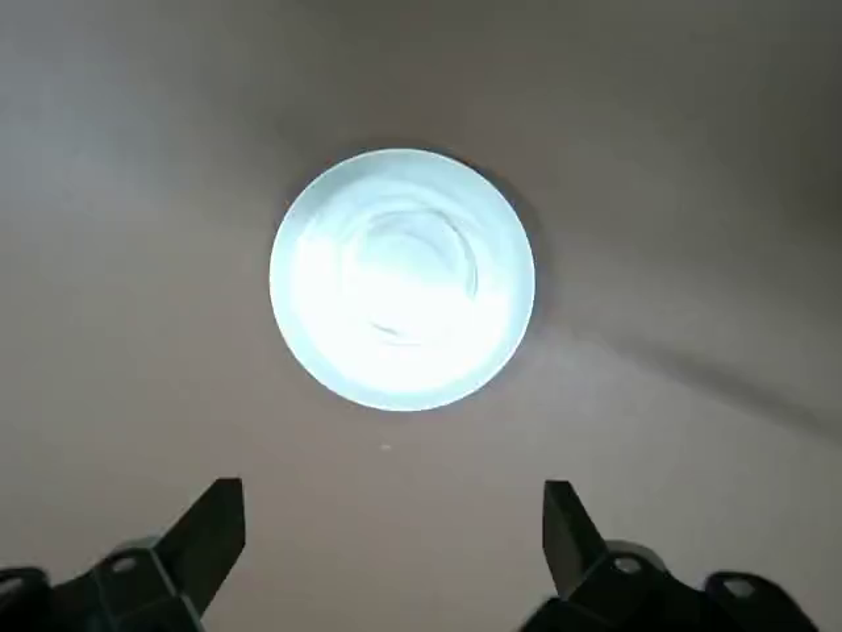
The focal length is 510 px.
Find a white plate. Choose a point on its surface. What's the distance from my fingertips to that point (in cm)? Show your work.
Where the fingertips would meet: at (396, 489), depth: about 15.6 cm
White plate: at (401, 269), depth: about 36.8 cm
Forward = object depth - fingertip depth = 36.8 - 15.6 = 21.2 cm
Right of the fingertips: about -0.7 cm
Down from the fingertips: about -8.9 cm
Total distance = sqrt(forward^2 + right^2 + down^2) = sqrt(21.2^2 + (-0.7)^2 + (-8.9)^2) = 23.0 cm
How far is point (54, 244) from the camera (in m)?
0.375
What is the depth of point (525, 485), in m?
0.412
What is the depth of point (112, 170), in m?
0.360
